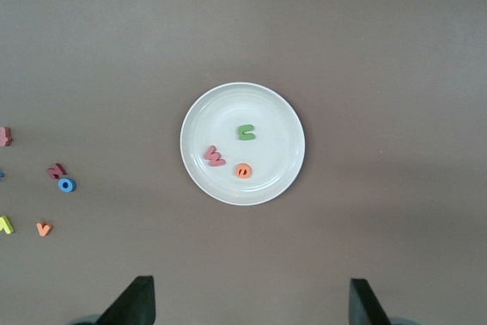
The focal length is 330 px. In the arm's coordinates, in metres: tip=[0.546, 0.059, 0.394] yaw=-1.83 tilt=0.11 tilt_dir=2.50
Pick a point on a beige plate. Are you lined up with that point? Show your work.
Beige plate: pixel (275, 137)
Going straight down, the gripper lands at: (278, 148)
Gap right in the picture ≈ -0.005 m
Gap up in the picture ≈ 0.017 m
Picture right, in the arm's axes = (cos(yaw), sin(yaw)) = (cos(-1.83), sin(-1.83)) = (-0.256, -0.967)
Picture up, in the arm's axes = (-sin(yaw), cos(yaw)) = (0.967, -0.256)
Move = gap right × picture right + gap up × picture up = -0.005 × (-0.256, -0.967) + 0.017 × (0.967, -0.256) = (0.018, 0.000) m
Goal = tip + move = (0.546, 0.059) + (0.018, 0.000) = (0.564, 0.059) m
Distance to move = √(0.018² + 0.000²) = 0.018 m
Lined up (within 0.02 m)? 0.018 < 0.02, so yes
